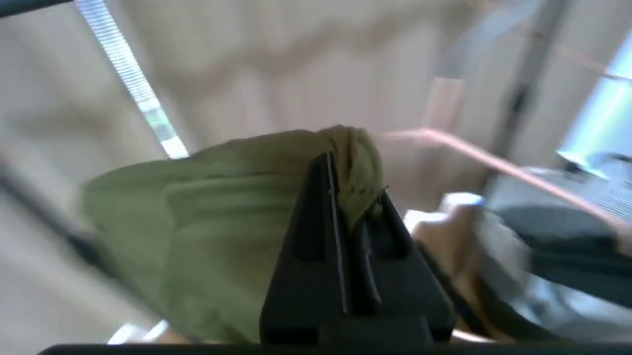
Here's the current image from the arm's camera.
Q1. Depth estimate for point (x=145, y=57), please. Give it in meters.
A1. 0.551 m

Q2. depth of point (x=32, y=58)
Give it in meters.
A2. 0.512 m

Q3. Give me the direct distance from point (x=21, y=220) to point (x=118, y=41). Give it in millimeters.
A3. 463 mm

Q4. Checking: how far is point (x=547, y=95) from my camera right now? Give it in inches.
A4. 41.1 in

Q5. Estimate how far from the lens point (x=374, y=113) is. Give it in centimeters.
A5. 83.9 cm

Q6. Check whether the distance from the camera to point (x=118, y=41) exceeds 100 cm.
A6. nope

